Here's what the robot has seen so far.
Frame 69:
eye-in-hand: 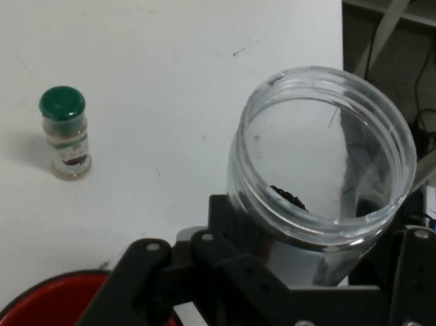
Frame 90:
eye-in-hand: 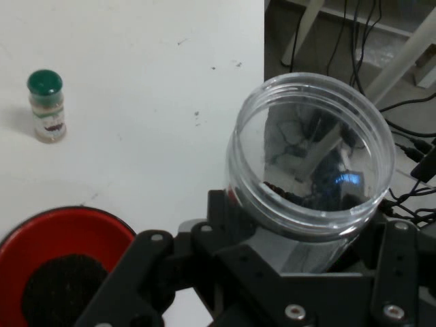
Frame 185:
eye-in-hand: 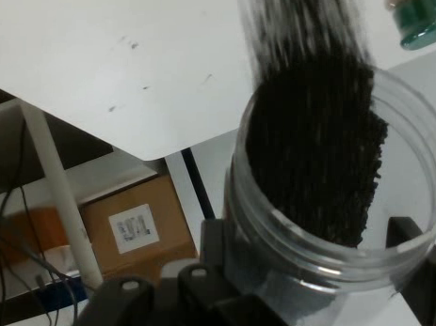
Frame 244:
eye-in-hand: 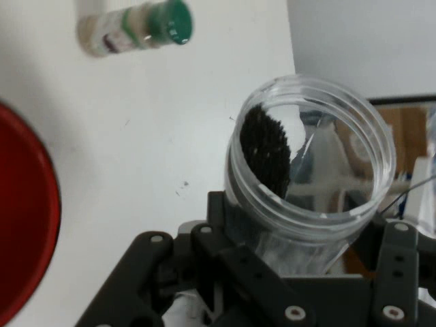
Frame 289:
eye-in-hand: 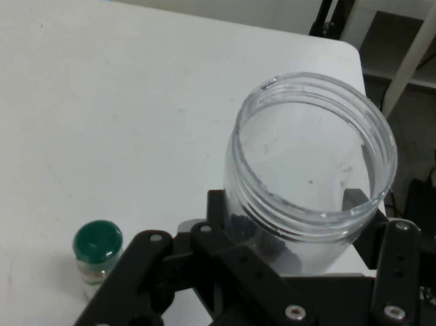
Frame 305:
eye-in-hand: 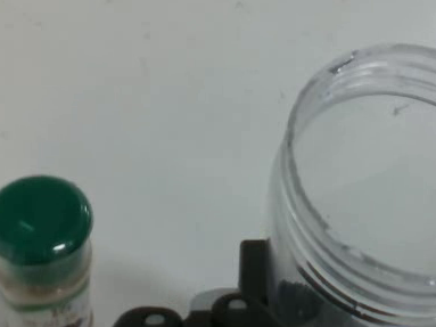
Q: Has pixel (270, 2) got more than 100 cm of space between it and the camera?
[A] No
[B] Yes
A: A
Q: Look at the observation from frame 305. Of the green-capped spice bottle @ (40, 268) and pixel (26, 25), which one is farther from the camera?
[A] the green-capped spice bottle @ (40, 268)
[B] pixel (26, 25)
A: B
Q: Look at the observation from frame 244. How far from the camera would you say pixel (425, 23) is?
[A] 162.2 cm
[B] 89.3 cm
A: B
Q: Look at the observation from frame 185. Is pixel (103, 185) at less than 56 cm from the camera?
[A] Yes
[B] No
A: B
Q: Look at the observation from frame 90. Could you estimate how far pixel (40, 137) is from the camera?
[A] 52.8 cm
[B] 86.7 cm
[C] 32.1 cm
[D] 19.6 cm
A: A
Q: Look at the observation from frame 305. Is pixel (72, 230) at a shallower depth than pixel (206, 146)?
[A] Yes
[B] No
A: A
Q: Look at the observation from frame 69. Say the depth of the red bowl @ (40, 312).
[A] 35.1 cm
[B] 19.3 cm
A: A
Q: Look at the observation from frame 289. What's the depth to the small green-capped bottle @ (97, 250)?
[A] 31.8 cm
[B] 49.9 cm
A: A
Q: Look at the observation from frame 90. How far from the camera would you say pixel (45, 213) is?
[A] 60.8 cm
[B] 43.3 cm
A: B
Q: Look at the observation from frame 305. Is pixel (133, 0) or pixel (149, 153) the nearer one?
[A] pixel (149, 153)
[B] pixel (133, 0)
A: A
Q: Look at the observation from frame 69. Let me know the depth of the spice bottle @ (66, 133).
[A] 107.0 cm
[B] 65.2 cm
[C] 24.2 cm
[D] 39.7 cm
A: D
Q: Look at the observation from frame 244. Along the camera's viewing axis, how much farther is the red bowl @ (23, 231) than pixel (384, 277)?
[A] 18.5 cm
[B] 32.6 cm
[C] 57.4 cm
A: A
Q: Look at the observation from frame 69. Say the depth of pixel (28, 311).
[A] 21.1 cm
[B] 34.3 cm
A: B
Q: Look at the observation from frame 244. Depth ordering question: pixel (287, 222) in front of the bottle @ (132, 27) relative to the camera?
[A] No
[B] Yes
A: B
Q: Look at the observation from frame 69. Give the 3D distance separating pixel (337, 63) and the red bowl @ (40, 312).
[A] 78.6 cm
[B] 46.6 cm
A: B
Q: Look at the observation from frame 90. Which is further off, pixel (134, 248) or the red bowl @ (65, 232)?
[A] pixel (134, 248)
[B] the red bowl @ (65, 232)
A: B
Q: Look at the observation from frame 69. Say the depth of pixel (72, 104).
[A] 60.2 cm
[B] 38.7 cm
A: B
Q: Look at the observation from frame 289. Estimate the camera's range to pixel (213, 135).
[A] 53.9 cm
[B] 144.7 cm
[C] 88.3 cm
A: A
